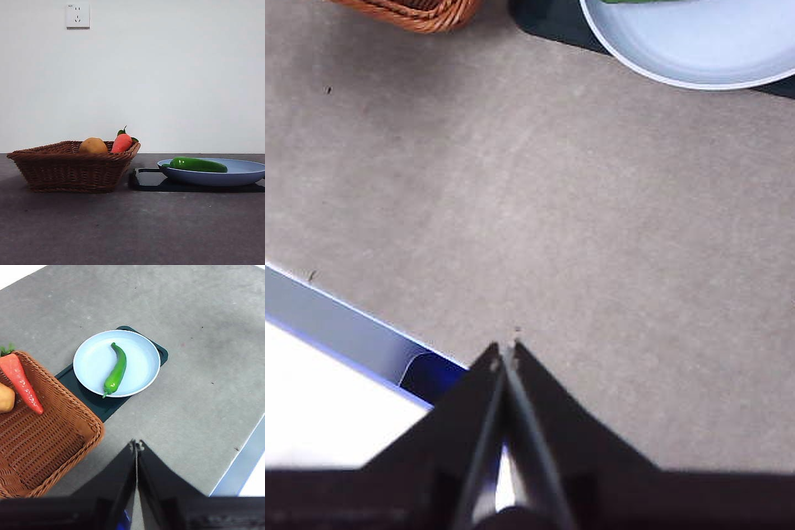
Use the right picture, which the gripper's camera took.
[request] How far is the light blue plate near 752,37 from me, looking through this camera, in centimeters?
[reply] Approx. 37.9 centimeters.
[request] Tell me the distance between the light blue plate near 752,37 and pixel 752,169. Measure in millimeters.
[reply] Approx. 88 millimeters.
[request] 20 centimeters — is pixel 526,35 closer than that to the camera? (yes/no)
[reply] No.
